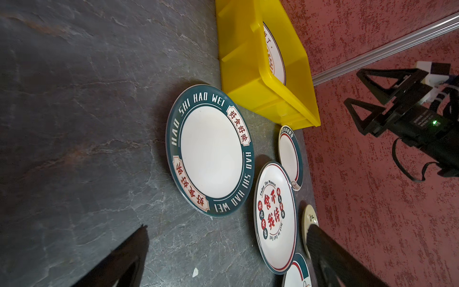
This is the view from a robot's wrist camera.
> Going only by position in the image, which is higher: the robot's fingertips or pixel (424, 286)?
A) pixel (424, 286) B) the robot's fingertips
B
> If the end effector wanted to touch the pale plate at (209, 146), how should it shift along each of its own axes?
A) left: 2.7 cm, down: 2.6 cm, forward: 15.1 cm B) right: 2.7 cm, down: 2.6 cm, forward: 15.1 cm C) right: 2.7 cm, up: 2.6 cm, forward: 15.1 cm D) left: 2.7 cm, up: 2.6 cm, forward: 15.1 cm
A
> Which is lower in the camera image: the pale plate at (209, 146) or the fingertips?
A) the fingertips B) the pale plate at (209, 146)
A
